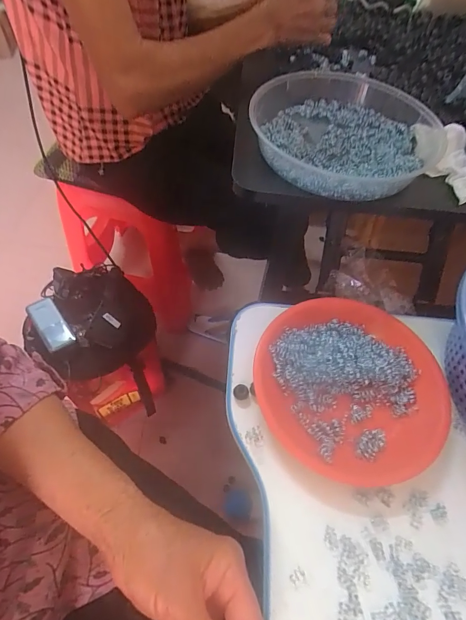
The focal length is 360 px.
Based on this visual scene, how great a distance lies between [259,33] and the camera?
543 millimetres

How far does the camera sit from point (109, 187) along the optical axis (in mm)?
709

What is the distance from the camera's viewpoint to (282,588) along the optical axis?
0.947 ft

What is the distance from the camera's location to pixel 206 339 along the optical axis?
111.8 centimetres

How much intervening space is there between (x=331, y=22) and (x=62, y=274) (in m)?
0.66

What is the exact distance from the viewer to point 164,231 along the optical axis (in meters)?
0.92

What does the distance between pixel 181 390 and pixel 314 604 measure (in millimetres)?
742

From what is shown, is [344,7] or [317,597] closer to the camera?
[317,597]

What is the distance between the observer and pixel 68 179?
2.445 ft

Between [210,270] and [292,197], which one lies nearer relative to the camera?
[292,197]

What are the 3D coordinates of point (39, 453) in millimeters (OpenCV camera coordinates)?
(-159, 118, 294)

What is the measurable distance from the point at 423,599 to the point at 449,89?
2.141 ft

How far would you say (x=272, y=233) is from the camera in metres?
0.75

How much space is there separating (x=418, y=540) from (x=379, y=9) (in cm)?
93.6

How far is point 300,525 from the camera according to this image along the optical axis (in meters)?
0.31

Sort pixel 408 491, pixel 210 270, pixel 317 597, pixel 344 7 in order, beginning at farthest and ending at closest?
pixel 210 270, pixel 344 7, pixel 408 491, pixel 317 597

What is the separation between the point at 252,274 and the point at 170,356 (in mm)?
357

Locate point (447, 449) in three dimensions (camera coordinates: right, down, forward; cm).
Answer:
(21.3, 13.9, 35.6)

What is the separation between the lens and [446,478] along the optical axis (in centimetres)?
33.9

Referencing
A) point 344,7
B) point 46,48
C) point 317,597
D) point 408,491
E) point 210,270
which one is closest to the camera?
point 317,597

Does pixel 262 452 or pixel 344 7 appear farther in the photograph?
pixel 344 7

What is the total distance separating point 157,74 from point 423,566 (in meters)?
0.64

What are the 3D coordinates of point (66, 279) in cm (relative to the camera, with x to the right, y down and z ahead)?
(-33.9, -6.3, 72.8)
